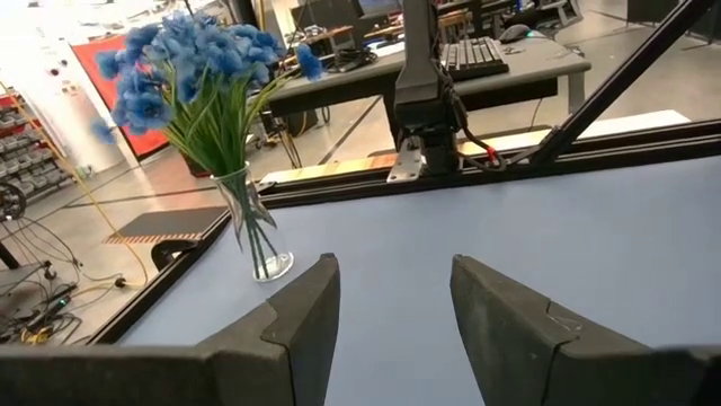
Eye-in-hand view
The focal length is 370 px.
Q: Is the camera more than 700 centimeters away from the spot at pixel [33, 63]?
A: nope
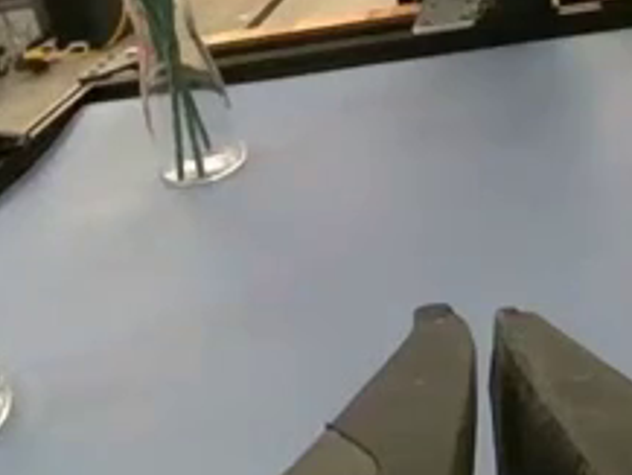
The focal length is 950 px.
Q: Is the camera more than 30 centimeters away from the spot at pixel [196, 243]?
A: yep
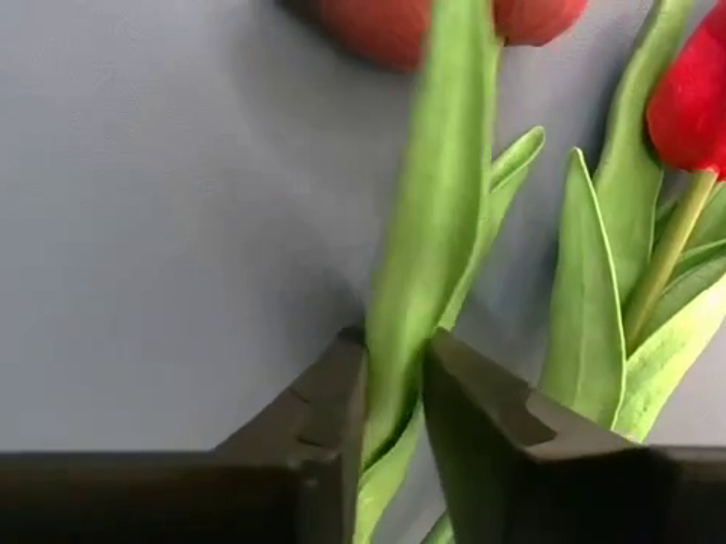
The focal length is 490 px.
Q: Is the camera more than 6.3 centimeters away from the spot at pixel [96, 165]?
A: yep
